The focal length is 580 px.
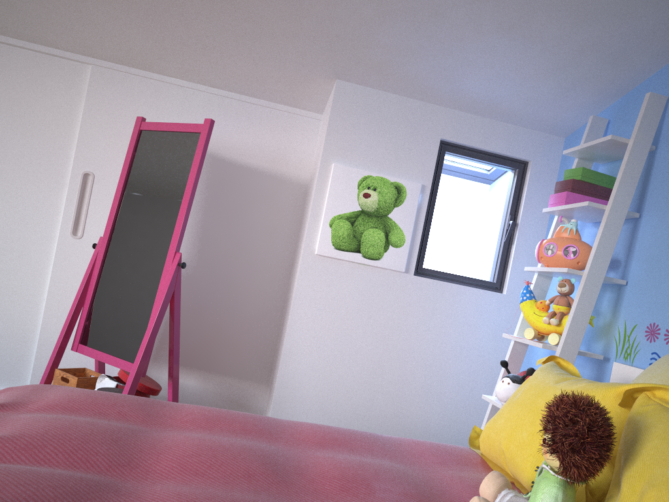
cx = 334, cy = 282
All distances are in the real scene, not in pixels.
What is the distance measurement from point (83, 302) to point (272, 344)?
97 centimetres

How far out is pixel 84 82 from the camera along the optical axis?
293cm

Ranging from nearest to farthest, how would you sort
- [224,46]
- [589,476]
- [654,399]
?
1. [589,476]
2. [654,399]
3. [224,46]

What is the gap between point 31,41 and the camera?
2.84 m

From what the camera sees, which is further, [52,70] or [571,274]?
[52,70]

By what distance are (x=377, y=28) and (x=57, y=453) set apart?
1.97 metres

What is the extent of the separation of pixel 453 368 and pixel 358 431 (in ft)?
4.16

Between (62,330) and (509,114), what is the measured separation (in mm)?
2345

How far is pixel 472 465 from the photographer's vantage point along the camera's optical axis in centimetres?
163

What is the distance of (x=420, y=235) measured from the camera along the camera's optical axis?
2.85 metres

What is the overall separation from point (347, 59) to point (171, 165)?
0.92 metres

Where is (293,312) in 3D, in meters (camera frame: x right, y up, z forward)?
(-0.20, -0.14, 2.76)

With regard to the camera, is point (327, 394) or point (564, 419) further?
point (327, 394)

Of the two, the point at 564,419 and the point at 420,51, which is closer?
the point at 564,419

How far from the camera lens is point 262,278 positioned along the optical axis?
310cm

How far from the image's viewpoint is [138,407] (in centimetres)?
156

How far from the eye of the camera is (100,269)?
2681 mm

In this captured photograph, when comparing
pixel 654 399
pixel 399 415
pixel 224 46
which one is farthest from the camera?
pixel 399 415

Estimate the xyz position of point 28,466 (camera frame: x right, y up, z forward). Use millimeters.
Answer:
(-573, -344, 1083)

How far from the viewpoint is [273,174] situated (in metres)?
3.09

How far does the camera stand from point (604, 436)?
3.67 ft

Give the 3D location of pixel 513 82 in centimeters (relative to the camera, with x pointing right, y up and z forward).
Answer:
(79, 89, 256)

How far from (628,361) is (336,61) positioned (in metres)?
1.75
